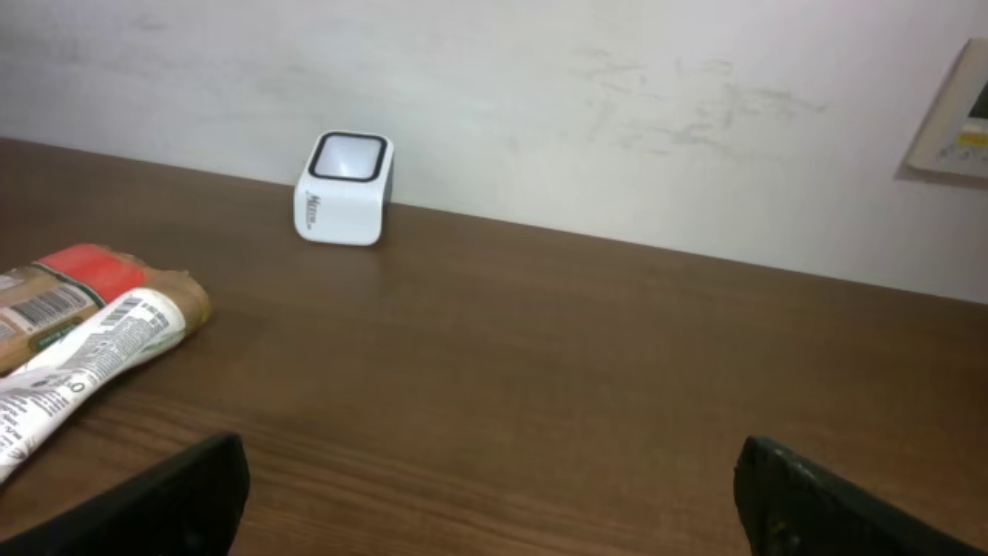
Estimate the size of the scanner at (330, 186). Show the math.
Physical size ≈ 9.4 cm
Opposite edges: (296, 182), (388, 193)
Size in the image = √((388 − 296)² + (193 − 182)²) = 93 px
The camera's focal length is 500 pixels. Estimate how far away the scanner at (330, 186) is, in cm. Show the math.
Depth = focal length × physical size ÷ size in the image = 500 × 9.4 ÷ 93 = 50.5 cm
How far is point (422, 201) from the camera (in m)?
0.646
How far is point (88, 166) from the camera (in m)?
0.656
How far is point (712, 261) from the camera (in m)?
0.604
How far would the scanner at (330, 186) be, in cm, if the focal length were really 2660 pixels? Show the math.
Depth = focal length × physical size ÷ size in the image = 2660 × 9.4 ÷ 93 = 268.9 cm
